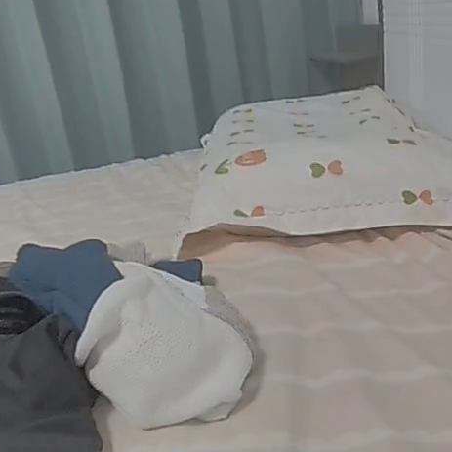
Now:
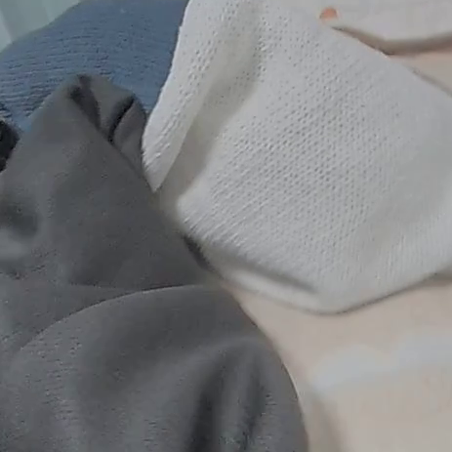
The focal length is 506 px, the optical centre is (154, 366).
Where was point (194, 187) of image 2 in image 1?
[94, 369]
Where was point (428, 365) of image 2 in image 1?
out of view
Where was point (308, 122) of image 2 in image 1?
[135, 355]
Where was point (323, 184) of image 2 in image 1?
[139, 379]
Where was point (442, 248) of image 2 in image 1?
[189, 410]
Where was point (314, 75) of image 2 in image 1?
[141, 336]
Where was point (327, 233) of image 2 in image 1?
[140, 397]
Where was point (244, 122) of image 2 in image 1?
[111, 350]
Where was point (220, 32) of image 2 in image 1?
[104, 316]
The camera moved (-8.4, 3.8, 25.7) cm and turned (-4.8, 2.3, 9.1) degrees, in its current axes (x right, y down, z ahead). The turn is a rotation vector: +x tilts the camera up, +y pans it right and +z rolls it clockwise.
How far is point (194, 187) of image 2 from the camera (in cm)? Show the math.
In image 1: (94, 369)
Lens distortion: too large to triangulate
Estimated depth: about 17.1 cm
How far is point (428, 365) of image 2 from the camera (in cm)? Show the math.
In image 1: out of view, so can't triangulate
Estimated depth: about 14.3 cm
